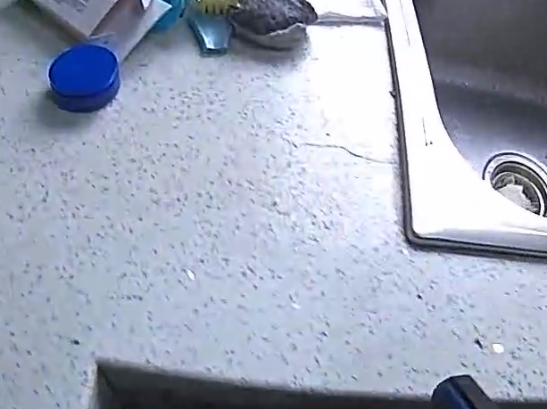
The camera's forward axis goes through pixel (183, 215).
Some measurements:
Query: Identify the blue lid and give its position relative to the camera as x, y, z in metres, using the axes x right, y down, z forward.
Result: (-0.068, -0.088, 0.330)
